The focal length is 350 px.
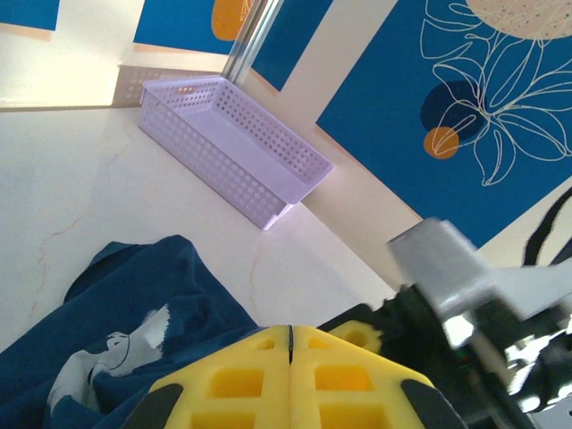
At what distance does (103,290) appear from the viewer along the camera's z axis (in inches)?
14.38

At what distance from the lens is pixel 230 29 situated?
735 millimetres

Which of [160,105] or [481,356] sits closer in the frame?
[481,356]

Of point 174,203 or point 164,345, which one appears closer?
point 164,345

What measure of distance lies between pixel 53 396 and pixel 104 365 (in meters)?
0.042

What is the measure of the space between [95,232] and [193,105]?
412 millimetres

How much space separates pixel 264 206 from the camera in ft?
1.934

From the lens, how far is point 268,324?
0.479m

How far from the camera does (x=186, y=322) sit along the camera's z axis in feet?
1.203

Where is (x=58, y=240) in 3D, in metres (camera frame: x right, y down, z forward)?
(-0.267, 0.031, 0.407)

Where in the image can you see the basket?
(232, 147)

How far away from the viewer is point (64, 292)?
371 millimetres

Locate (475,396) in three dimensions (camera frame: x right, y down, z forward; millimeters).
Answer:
(82, 79, 151)

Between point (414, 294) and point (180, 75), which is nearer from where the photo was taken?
point (414, 294)

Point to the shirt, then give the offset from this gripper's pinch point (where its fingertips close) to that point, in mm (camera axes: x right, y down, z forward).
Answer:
(134,304), offset (-165, 62, 281)

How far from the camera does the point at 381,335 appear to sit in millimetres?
179

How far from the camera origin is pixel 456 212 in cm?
67.0

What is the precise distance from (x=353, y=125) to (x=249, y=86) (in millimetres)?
271

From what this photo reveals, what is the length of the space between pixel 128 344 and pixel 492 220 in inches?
24.60
